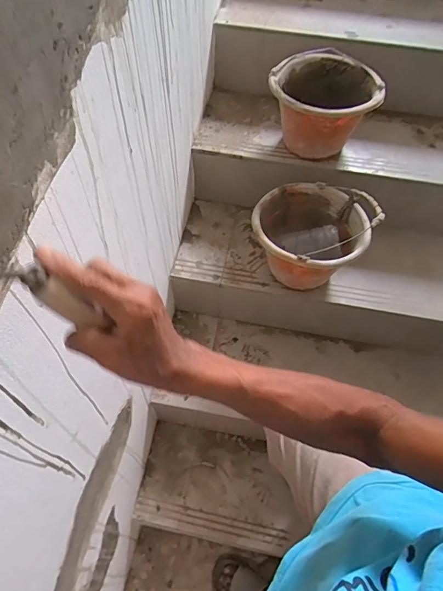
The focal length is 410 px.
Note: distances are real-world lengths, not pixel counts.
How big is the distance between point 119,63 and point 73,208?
8.40 inches

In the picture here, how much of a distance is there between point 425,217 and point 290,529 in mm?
862

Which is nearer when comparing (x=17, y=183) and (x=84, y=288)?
(x=84, y=288)

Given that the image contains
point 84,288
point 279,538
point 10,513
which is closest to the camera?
point 84,288

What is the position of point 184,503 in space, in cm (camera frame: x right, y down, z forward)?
(-9.6, 54.0, 106.1)

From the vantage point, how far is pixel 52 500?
562mm

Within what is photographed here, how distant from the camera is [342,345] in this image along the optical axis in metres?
1.10

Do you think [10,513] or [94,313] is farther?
[10,513]

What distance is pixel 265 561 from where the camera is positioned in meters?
1.10

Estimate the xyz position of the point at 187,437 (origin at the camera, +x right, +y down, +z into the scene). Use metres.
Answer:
(-0.096, 0.402, 1.159)

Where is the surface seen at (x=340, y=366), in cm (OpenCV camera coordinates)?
(31.8, 19.0, 109.5)

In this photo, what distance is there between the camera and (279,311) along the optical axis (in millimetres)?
1067

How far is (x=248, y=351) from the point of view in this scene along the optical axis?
42.52 inches

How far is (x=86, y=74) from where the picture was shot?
461 millimetres

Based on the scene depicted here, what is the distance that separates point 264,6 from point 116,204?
2.648ft

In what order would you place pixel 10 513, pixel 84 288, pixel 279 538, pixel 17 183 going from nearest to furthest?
pixel 84 288 → pixel 17 183 → pixel 10 513 → pixel 279 538

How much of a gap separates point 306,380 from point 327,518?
0.25m

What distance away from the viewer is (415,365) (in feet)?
3.47

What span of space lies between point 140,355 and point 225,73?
103.8 cm

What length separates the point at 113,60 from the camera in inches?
20.48

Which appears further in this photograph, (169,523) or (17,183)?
(169,523)

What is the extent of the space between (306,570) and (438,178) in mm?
859

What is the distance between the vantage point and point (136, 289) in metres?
0.34
